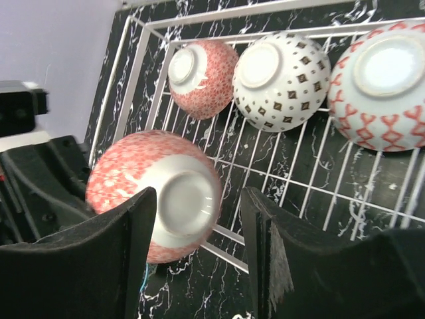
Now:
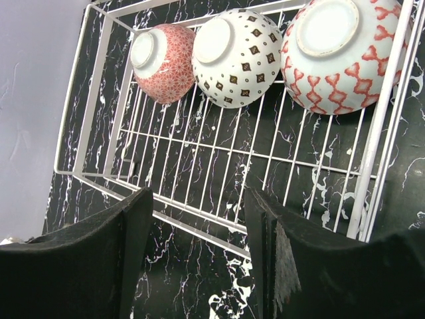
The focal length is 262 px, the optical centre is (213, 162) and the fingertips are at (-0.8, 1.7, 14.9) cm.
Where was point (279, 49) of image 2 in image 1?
[327, 77]
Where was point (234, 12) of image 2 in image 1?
[282, 37]
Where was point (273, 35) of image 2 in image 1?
[321, 62]
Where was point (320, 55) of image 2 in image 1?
[379, 95]
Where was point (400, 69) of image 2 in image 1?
out of view
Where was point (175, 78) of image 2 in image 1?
[213, 96]
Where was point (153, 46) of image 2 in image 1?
[193, 64]
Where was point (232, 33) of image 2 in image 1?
[281, 60]
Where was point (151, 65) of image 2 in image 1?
[189, 82]
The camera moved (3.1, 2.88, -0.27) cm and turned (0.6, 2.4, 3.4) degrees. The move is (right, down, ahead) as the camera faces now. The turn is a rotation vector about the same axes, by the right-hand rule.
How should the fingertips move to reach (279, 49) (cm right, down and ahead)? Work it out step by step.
In image 1: (327, 77)
Lens distortion: small
Corrected for the turn = (327, 77) rotated by (-0.6, -2.4, -3.4) degrees = (309, 75)
Disparity in x = 309 - 279 = 30 px
Pixels from centre = 309 - 213 = 96 px
Depth = (focal length * move right - pixels from centre * move ahead) / disparity = (262 * 3.1 - 96 * (-0.27)) / 30 = (812.2 - (-25.92)) / 30 = 838.12 / 30 = 27.9 cm
Right of the camera = (x - centre x) * depth / focal length = (279 - 213) * 27.9 / 262 = 7.0 cm
Down from the camera = (y - centre y) * depth / focal length = (49 - 162) * 27.9 / 262 = -12.0 cm
From the fingertips = (right, down, depth) - fingertips = (7.0, -12.0, 27.9) - (-0.8, 1.7, 14.9) = (7.8, -13.7, 13.0) cm
Would closing now pinch that exact spot? no
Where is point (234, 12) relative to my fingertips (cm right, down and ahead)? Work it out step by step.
In image 1: (282, 37)
Lens distortion: small
Corrected for the turn = (282, 37) rotated by (-0.6, -2.4, -3.4) degrees = (263, 38)
Disparity in x = 263 - 234 = 29 px
Pixels from centre = 263 - 213 = 50 px
Depth = (focal length * move right - pixels from centre * move ahead) / disparity = (262 * 3.1 - 50 * (-0.27)) / 29 = (812.2 - (-13.5)) / 29 = 825.7 / 29 = 28.5 cm
Right of the camera = (x - centre x) * depth / focal length = (234 - 213) * 28.5 / 262 = 2.3 cm
Down from the camera = (y - centre y) * depth / focal length = (12 - 162) * 28.5 / 262 = -16.3 cm
From the fingertips = (right, down, depth) - fingertips = (2.3, -16.3, 28.5) - (-0.8, 1.7, 14.9) = (3.1, -18.0, 13.6) cm
Would closing now pinch that exact spot? no
